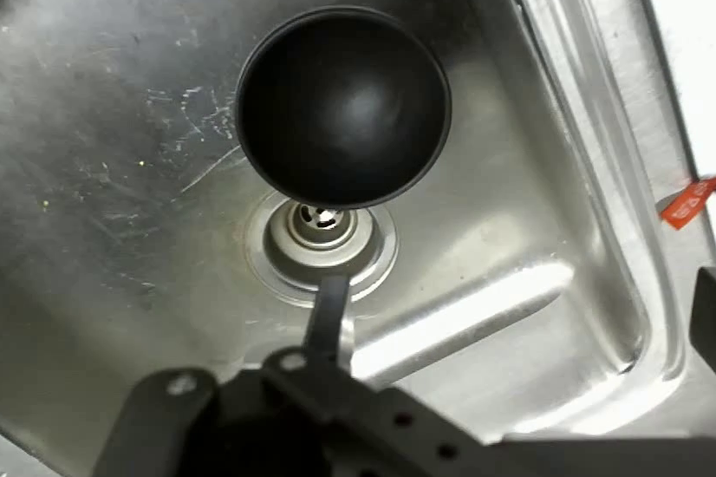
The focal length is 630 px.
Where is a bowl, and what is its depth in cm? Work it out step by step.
Location: (343, 109)
Edges: (262, 44), (421, 177)
Span in the image = √((421 − 262)² + (177 − 44)²) = 207 px
True span ≈ 12.1 cm
Depth = focal length × true span ÷ span in the image = 630 × 12.1 ÷ 207 = 36.8 cm
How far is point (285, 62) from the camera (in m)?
0.344
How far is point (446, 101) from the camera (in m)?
0.363
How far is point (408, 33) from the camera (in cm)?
34.4
